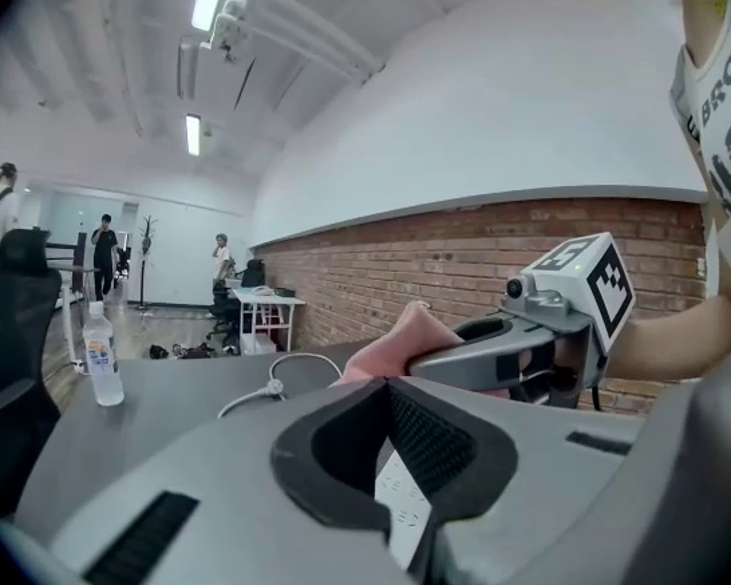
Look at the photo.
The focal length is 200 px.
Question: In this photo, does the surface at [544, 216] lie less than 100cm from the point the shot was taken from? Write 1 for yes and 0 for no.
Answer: 1

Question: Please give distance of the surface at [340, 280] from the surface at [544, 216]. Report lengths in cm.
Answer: The distance is about 137.3cm.

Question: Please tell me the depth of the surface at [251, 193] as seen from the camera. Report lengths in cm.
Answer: 414.9cm or so.

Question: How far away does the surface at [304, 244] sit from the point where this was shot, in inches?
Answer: I'd estimate 85.7in.

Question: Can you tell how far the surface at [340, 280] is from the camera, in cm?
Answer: 161.0cm.

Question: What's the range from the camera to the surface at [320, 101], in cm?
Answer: 195.1cm or so.

